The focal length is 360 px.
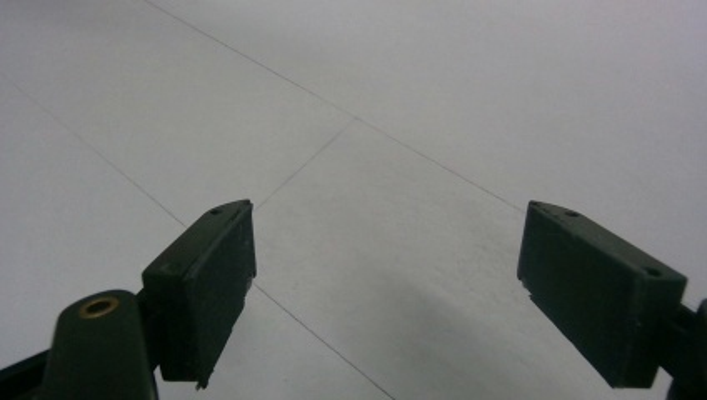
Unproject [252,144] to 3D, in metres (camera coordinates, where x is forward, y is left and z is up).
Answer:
(0.170, 0.047, 0.027)

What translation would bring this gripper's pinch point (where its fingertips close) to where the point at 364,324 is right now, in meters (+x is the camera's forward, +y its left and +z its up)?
(0.016, 0.005, -0.036)

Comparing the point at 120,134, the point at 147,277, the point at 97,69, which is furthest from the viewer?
the point at 97,69

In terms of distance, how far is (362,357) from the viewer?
0.12 metres

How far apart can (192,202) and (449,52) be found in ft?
0.57

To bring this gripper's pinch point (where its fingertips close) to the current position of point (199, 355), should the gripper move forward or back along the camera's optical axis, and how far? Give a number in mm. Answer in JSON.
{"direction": "back", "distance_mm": 44}

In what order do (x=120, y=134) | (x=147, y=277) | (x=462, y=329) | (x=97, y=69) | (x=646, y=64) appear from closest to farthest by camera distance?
(x=147, y=277)
(x=462, y=329)
(x=120, y=134)
(x=97, y=69)
(x=646, y=64)

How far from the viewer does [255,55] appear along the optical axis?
0.678ft

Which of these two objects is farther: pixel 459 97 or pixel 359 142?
pixel 459 97

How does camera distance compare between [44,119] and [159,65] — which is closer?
[44,119]

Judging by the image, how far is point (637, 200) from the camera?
0.17 m

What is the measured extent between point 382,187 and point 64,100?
0.534ft

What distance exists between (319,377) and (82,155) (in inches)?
5.54

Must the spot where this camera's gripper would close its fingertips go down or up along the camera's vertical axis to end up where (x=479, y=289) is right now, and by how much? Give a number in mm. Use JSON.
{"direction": "down", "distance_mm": 26}

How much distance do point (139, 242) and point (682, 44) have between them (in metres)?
0.35

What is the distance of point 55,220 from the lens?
14.2 cm

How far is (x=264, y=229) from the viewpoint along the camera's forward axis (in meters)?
0.15

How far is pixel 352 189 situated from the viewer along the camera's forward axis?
0.16 m

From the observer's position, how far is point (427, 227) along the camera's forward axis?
0.15 metres

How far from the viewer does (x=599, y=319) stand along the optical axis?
0.234ft

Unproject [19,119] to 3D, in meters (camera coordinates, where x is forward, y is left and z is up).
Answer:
(0.169, 0.157, 0.039)

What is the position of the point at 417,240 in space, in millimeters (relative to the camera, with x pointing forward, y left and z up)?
(148, -27, -16)

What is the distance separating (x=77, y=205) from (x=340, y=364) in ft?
0.40

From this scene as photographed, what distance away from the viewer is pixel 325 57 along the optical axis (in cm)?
21.1

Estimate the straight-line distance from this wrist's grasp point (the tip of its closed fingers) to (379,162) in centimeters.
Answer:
6.3

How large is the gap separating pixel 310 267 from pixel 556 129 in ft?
0.49
